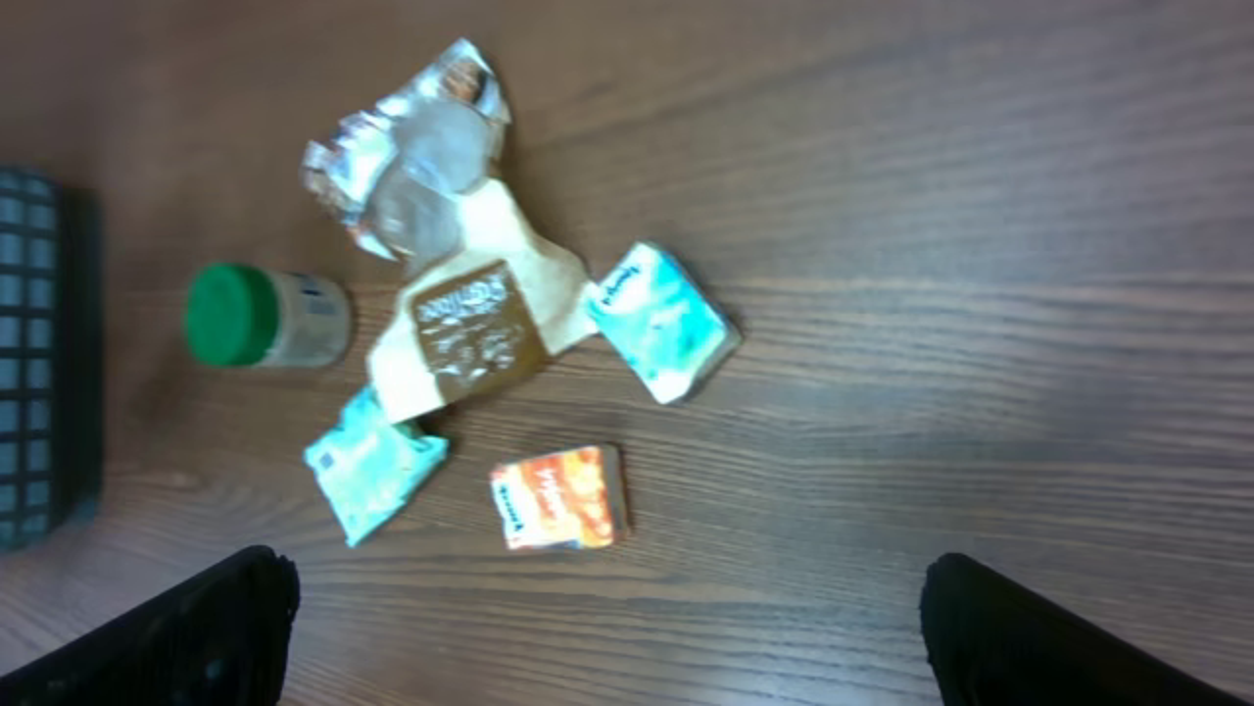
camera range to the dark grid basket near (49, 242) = 0.574 m.
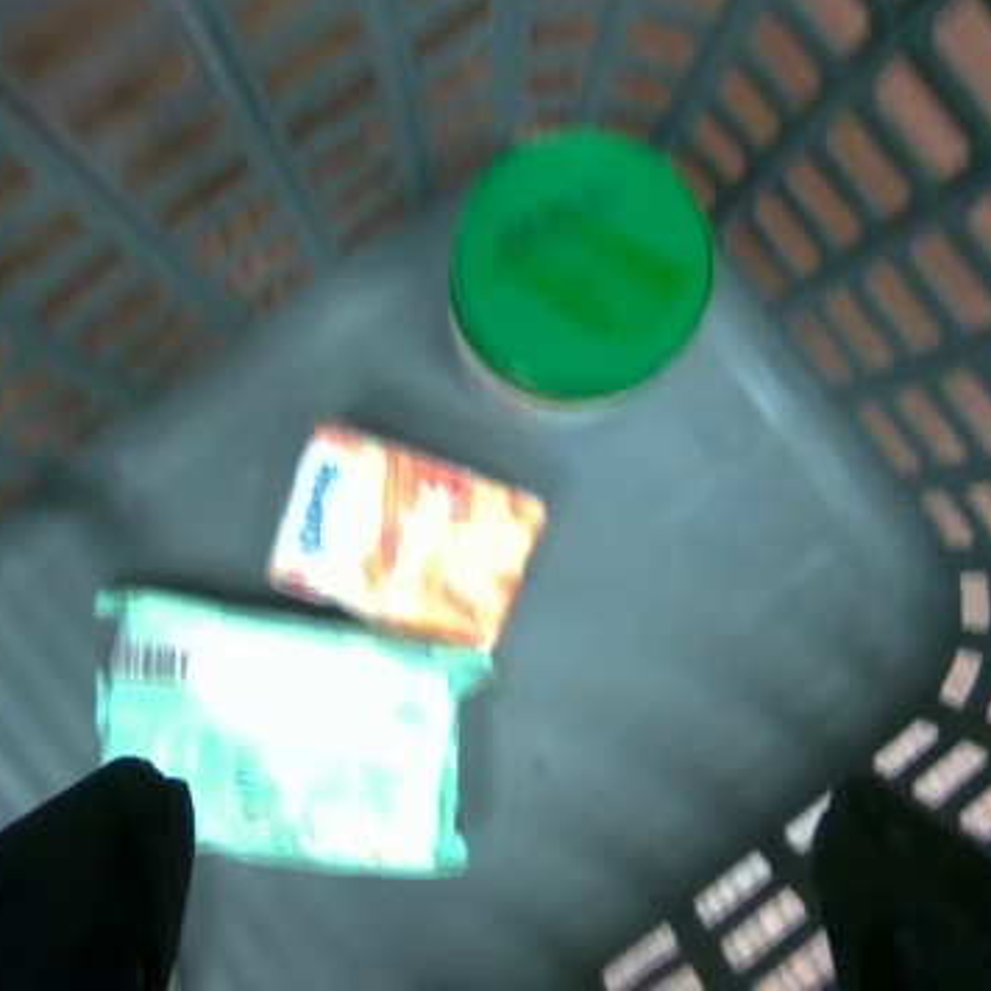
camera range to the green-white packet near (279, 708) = 0.274 m.
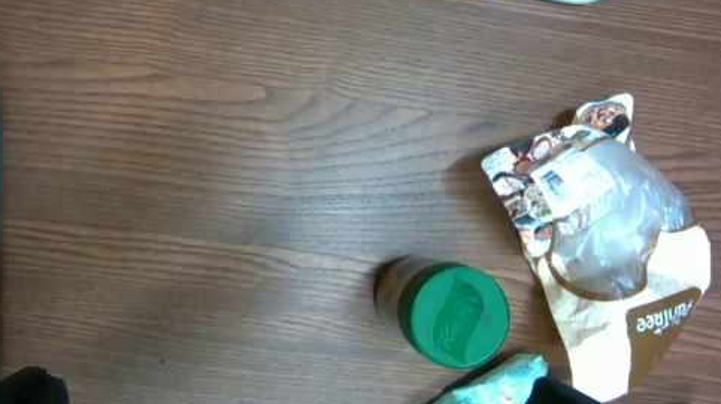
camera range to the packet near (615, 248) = 0.359 m.
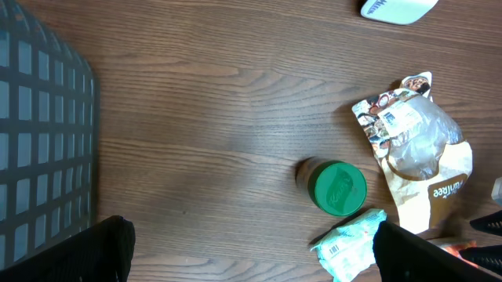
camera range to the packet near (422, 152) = 0.358 m.
